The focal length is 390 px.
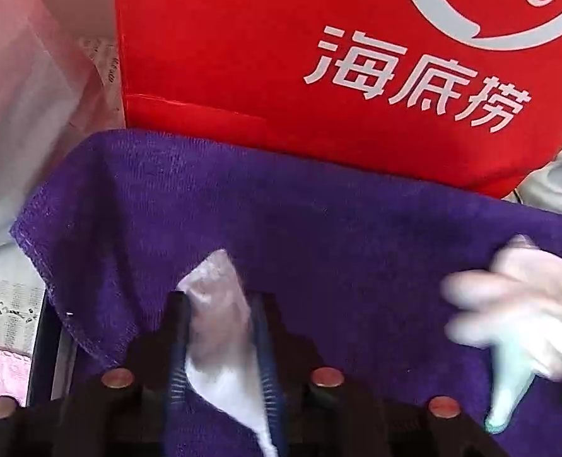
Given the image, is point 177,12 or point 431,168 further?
point 431,168

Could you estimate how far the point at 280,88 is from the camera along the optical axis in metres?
0.134

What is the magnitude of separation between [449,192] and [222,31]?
0.444 ft

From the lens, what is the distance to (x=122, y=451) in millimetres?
65

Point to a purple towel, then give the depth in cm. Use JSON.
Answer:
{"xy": [353, 247], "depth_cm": 18.1}

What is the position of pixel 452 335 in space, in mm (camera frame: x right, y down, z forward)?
(89, 54, 179)

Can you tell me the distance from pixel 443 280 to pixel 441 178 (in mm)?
53

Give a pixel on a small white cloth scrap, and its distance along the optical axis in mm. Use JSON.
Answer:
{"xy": [221, 336], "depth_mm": 115}

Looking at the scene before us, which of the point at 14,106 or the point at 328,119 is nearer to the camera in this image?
the point at 14,106

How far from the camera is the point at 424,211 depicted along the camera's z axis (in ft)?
0.600

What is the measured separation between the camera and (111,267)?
141mm

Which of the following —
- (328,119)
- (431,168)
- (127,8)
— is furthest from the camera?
(431,168)

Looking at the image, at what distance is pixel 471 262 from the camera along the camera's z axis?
205 millimetres

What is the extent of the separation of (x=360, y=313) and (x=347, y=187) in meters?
0.058

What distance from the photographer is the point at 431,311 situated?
0.186 metres

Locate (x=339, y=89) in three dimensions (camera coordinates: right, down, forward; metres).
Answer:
(0.022, -0.049, 0.133)

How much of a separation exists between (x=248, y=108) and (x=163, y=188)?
0.047m

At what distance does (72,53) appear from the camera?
129 mm

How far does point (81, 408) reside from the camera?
0.065 metres
